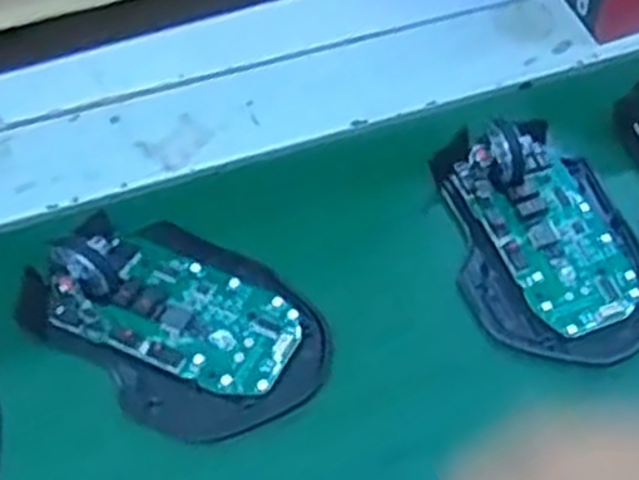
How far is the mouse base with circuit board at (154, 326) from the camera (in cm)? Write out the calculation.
Endpoints: (75, 227), (296, 409)
True span ≈ 10.8 cm
Span in the image = √((296 - 75)² + (409 - 227)²) = 286 px
Focal length ≈ 940 px
Distance from the camera = focal length · true span / span in the image = 940 · 10.8 / 286 = 35.5 cm
